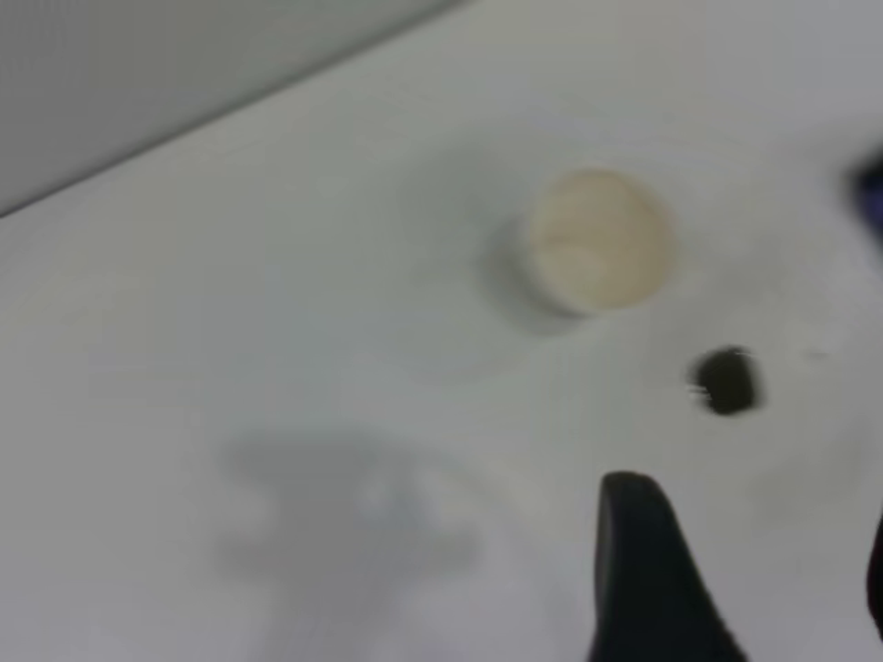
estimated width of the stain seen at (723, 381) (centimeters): 4
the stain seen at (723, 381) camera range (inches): 24
